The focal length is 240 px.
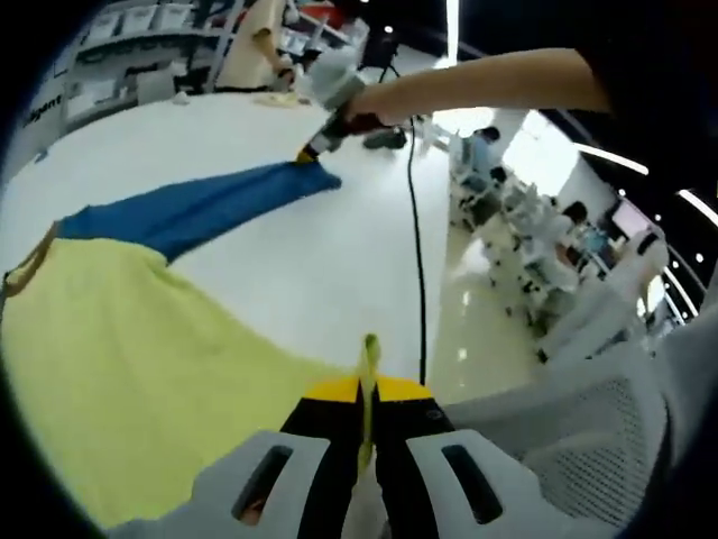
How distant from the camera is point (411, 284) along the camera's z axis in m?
0.279

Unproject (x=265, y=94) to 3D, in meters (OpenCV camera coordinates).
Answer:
(-0.562, -0.992, 1.006)

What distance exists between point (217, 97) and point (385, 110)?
1.048 meters

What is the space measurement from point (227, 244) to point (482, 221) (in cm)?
293.3

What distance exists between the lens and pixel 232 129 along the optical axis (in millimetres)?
451

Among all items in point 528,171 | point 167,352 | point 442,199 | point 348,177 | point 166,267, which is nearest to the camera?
point 167,352

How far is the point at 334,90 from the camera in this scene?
0.826 feet

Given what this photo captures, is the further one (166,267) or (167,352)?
(166,267)

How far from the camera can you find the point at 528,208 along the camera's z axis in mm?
2261

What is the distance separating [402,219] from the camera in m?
0.394

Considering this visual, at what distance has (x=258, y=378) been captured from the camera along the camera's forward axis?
13.8cm

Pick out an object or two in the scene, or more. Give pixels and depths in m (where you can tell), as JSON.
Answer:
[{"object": "white table", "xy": [337, 258], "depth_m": 0.261}, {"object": "yellow-and-blue fabric garment", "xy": [135, 348]}]

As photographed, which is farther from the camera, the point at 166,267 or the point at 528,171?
the point at 528,171

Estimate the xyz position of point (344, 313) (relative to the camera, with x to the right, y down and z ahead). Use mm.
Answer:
(-17, 40, 213)

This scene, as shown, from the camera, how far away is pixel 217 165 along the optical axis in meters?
0.310

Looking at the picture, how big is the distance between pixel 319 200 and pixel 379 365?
0.811ft

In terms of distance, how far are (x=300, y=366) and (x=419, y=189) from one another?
512 millimetres

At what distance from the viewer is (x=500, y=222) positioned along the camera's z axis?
2.737 metres
